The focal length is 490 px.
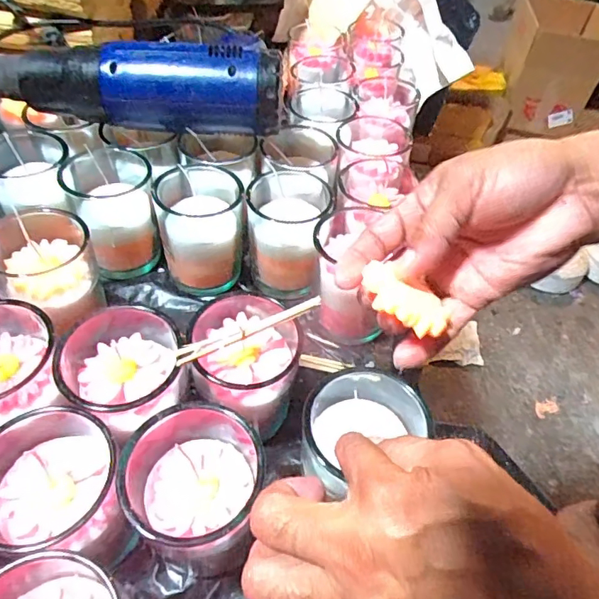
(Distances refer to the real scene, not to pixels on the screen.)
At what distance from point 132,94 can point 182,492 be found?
0.320m

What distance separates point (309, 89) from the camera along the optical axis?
53.5cm

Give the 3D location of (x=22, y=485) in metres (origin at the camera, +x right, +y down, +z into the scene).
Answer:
(-0.147, 0.099, 0.263)

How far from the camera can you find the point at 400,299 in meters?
0.269

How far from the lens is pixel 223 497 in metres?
0.270

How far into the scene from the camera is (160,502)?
26.8 centimetres

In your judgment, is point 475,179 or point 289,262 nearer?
point 475,179

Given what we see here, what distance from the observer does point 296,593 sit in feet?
0.653

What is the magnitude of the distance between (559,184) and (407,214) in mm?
85

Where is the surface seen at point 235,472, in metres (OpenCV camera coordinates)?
(-0.037, 0.098, 0.281)

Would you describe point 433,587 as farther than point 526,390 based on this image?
No

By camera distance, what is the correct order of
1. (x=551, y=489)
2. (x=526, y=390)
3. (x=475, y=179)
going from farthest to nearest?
(x=526, y=390), (x=551, y=489), (x=475, y=179)

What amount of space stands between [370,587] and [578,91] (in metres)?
1.862

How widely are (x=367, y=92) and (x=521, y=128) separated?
4.369 feet

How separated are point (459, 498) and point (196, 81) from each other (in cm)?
36.6

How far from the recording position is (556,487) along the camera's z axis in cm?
110.0

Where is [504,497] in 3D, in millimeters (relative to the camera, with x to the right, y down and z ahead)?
(81, 78, 196)

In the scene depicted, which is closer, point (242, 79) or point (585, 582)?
point (585, 582)

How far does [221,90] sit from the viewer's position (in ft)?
1.342

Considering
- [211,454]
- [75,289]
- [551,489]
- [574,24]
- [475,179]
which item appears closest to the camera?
[475,179]

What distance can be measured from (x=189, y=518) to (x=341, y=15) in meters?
0.667

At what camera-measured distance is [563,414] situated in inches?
47.46

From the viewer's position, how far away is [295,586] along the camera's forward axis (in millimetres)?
201
